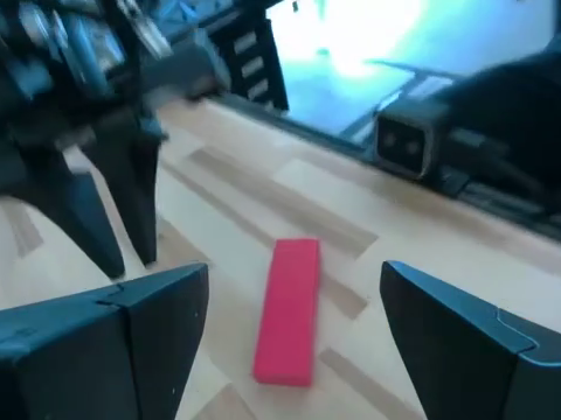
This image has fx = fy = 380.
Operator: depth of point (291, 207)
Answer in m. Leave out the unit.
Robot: 0.294
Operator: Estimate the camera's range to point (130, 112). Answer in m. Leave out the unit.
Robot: 0.184
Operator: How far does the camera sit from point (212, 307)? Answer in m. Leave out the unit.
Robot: 0.244
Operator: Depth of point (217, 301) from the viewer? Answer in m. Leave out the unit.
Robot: 0.246
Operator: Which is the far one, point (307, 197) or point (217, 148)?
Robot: point (217, 148)
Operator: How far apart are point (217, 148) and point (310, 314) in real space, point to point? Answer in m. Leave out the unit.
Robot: 0.221
